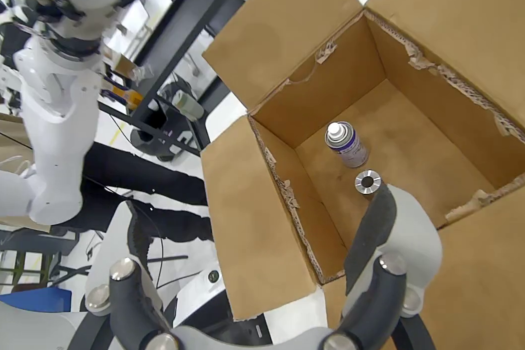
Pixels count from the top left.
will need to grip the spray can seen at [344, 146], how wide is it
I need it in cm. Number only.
4.3

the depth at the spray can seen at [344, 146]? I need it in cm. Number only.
36.4

